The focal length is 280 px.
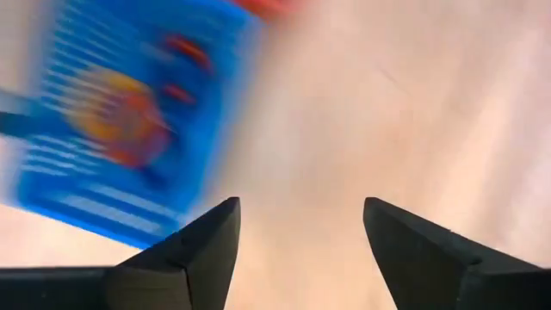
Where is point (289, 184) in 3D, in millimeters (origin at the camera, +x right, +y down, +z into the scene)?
(9, 21, 213)

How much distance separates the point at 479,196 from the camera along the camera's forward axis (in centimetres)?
20.5

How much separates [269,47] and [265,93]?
0.111ft

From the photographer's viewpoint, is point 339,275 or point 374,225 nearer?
point 374,225

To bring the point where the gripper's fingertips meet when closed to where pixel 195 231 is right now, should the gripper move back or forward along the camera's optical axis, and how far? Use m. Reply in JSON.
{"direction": "back", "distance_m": 0.034}

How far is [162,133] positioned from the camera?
0.686 feet

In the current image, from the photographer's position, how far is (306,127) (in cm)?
21.0

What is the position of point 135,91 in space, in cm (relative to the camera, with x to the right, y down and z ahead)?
(-10.4, -4.8, 20.2)

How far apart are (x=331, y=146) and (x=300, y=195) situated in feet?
0.14

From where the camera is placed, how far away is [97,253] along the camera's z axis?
0.23m

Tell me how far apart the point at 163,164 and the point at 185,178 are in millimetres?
20

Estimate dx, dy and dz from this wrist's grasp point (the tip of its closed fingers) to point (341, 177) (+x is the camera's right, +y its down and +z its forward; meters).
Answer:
(0.038, -0.004, 0.101)

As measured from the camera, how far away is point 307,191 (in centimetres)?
21.2

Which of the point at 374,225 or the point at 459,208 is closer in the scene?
the point at 374,225

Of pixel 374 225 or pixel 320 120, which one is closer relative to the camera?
pixel 374 225

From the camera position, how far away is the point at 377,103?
8.09 inches

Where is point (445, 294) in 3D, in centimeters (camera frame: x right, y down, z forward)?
(3.8, 3.1, 6.3)

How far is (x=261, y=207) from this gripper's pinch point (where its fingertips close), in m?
0.11

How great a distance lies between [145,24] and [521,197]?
30.3 centimetres

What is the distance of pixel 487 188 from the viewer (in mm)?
205

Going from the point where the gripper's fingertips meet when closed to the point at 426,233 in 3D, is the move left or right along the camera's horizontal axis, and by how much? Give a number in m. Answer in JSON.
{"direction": "right", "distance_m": 0.029}

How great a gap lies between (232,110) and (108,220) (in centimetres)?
11.1

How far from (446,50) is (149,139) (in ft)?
0.75

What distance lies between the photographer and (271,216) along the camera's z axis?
21.5 cm

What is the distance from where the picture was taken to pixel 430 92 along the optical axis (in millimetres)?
203
